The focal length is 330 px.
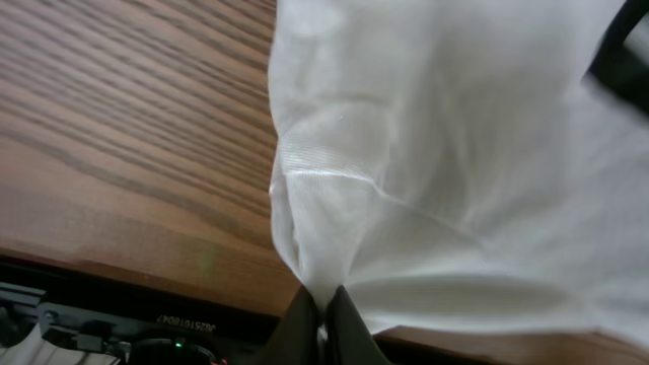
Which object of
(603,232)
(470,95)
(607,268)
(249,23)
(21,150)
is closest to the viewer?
(249,23)

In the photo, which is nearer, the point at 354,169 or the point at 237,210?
the point at 354,169

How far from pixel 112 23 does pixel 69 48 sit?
0.94 inches

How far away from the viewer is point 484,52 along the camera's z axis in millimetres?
136

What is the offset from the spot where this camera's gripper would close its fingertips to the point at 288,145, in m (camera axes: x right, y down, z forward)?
(-0.017, -0.053, 0.070)

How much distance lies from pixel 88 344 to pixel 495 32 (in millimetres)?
348

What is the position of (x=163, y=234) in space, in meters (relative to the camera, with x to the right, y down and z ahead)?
(-0.106, 0.034, 0.216)

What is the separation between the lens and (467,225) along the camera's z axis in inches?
7.66

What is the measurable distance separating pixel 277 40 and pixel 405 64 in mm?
54

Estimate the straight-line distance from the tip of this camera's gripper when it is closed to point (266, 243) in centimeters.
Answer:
13.3

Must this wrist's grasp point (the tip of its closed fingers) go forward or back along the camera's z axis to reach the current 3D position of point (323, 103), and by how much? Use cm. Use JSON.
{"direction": "forward", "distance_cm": 5.5}

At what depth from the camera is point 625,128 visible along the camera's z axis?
161 millimetres

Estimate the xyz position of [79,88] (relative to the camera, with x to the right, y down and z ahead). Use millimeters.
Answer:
(-111, -43, 148)

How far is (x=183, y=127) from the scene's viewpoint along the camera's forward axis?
16.1 cm

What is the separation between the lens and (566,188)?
0.184 m

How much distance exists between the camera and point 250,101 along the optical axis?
15.2 cm

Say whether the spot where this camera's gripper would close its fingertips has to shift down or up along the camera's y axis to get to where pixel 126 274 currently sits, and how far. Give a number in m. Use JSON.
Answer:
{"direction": "down", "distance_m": 0.035}

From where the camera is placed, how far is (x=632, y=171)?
0.177 metres

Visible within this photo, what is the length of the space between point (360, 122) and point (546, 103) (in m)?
0.088

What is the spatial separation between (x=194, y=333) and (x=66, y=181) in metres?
0.144

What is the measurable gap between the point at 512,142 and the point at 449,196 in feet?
0.137

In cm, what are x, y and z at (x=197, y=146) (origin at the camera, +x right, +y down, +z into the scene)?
(-6.6, -1.9, 16.9)

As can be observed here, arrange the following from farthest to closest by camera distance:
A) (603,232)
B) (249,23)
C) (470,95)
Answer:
(603,232)
(470,95)
(249,23)

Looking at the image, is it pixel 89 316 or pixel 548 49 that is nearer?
pixel 548 49

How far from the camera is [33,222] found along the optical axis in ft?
0.684

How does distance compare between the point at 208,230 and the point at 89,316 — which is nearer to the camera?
the point at 208,230

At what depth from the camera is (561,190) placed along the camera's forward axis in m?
0.185
